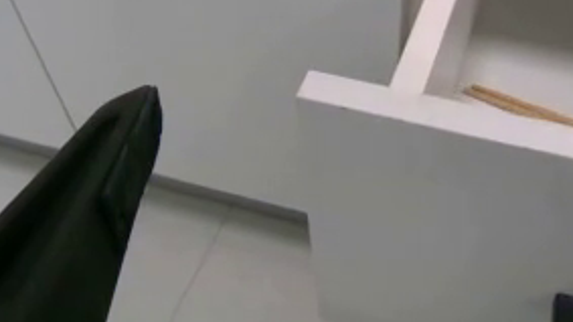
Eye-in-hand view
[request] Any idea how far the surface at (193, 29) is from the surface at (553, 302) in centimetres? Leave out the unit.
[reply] 39.6
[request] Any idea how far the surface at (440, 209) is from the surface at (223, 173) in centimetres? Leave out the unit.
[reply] 45.9
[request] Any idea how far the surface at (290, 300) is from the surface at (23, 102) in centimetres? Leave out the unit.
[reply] 38.1
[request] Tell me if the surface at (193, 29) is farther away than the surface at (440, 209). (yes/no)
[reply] yes
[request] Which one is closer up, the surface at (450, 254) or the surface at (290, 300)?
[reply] surface at (450, 254)
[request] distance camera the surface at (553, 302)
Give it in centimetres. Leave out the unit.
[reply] 33.2
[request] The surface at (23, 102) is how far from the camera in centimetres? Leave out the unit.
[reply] 79.6
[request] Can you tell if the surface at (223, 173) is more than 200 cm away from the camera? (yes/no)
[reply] no
